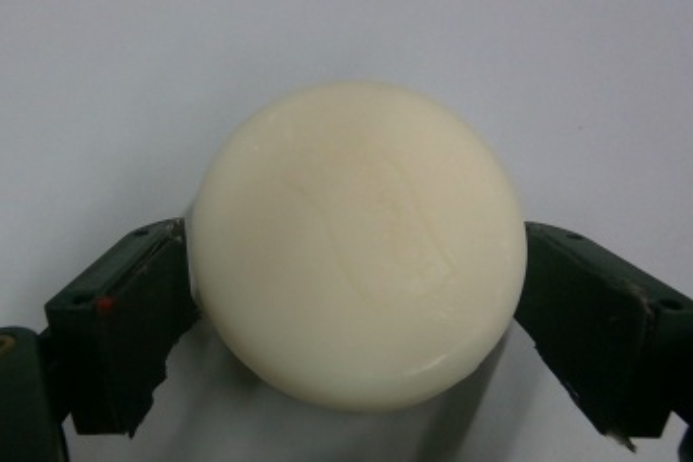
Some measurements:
What distance separates the cream-white round soap bar @ (359, 226) from the camera?
1: 8 cm 2: 16 cm 3: 4 cm
1
Does a 10 cm opening suffice to grasp the cream-white round soap bar @ (359, 226) across its width?
1: No 2: Yes
2
